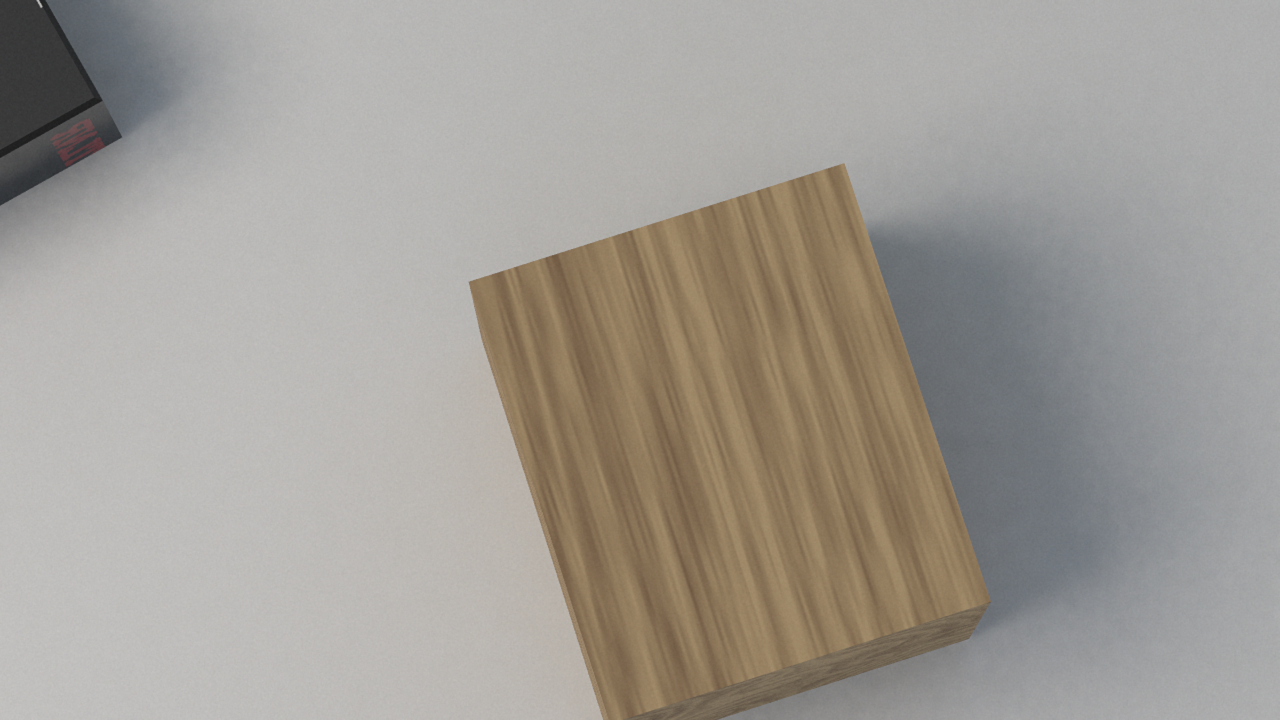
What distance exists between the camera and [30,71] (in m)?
0.646

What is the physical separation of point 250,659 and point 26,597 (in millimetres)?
32

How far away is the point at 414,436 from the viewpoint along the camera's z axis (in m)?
0.663

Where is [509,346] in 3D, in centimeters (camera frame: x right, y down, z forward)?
(-1.7, -0.2, 61.9)

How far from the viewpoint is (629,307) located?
2.034 ft

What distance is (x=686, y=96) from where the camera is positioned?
0.670 meters

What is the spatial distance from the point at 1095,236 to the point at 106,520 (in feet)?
0.465

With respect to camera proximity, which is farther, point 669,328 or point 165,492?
point 165,492

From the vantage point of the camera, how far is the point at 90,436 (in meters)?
0.663

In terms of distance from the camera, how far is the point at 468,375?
66.4 cm

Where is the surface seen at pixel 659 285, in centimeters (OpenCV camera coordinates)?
(0.3, -1.0, 62.1)

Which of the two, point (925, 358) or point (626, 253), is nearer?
point (626, 253)

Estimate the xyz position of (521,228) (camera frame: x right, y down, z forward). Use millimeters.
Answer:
(-16, -18, 668)

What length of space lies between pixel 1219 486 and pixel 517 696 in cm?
10.0

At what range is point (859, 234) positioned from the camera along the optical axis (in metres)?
0.621

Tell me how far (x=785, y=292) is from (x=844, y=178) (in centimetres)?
1.7

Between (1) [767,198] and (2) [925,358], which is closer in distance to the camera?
(1) [767,198]

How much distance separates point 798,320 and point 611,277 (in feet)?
0.081

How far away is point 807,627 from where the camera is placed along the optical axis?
61.3 centimetres

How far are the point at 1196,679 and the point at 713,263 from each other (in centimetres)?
9.4

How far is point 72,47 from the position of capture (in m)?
0.647
